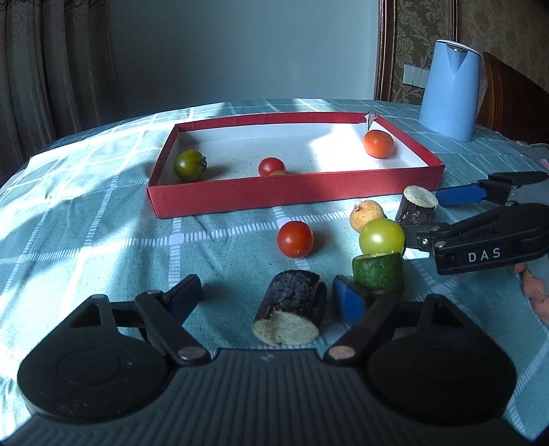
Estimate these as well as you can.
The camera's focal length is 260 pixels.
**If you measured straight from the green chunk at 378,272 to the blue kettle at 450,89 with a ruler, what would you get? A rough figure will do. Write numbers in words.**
five hundred thirty-eight millimetres

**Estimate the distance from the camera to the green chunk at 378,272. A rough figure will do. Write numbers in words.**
one hundred thirty-six millimetres

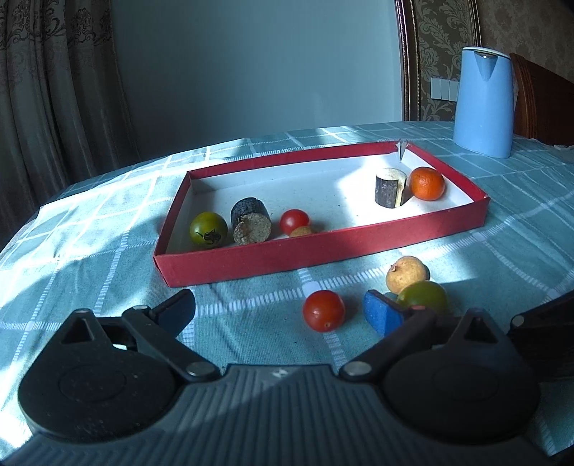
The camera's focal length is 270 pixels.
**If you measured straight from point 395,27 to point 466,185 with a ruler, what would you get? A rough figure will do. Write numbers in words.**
nine hundred thirty-one millimetres

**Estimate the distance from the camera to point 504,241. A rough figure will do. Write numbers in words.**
one hundred ninety-eight millimetres

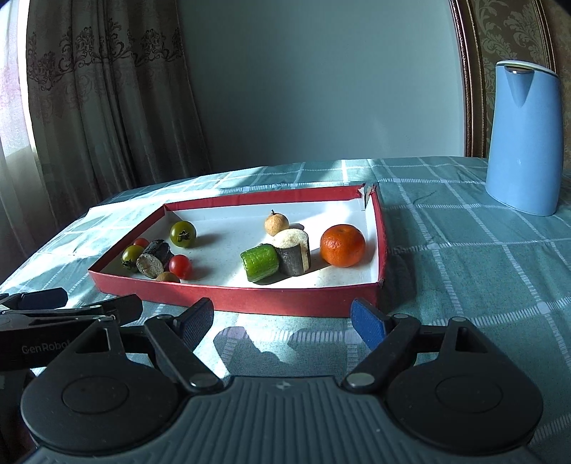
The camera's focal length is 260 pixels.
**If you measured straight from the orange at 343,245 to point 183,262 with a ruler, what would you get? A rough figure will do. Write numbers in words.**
one hundred sixty millimetres

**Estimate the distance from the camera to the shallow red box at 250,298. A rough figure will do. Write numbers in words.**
one hundred ninety-eight millimetres

